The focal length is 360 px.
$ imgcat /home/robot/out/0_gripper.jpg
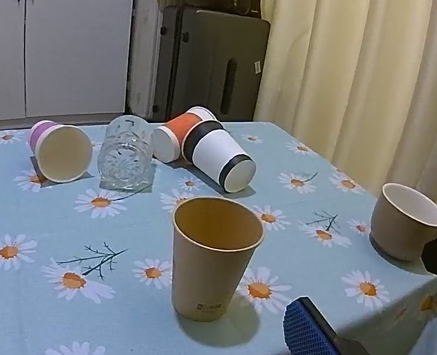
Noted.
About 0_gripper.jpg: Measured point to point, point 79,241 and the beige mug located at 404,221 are 37 cm apart.
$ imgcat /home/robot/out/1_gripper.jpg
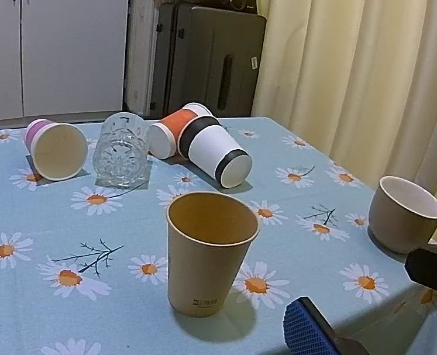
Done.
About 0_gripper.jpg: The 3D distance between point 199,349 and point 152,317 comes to 5 cm.
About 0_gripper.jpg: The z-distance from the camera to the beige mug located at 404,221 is 40 cm.
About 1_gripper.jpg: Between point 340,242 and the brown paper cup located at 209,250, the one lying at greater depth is point 340,242.
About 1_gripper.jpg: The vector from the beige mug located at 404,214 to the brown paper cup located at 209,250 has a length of 28 cm.
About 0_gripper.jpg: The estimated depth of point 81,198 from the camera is 42 cm.
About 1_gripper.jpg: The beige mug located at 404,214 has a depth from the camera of 39 cm.
